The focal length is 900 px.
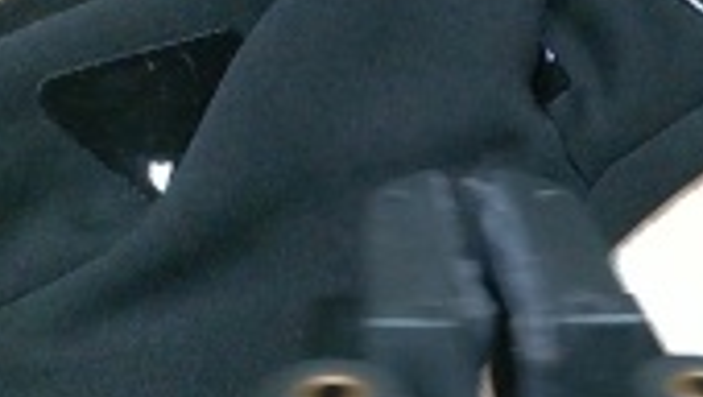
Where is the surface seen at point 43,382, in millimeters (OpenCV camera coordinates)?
(-41, 25, 123)

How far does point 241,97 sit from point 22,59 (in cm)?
3.6

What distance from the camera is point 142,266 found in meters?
0.13

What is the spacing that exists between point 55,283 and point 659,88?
0.11 meters

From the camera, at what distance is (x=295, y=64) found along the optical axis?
0.15 m

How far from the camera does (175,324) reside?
128mm

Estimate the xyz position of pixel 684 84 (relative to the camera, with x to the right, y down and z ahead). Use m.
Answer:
(0.060, -0.021, 0.160)

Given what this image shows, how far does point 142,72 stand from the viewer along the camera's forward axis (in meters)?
0.15

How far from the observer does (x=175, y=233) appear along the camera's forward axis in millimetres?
133

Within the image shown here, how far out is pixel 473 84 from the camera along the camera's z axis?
152 mm

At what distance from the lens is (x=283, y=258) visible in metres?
0.13

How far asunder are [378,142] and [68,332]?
54mm

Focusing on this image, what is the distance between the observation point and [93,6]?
0.15 metres

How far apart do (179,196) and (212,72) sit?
0.02 meters

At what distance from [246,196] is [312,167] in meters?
0.01

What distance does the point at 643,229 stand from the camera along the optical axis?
0.491ft

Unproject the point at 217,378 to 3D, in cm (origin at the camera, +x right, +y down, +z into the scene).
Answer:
(-1.8, 2.4, 12.4)

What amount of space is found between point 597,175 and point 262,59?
6.0cm
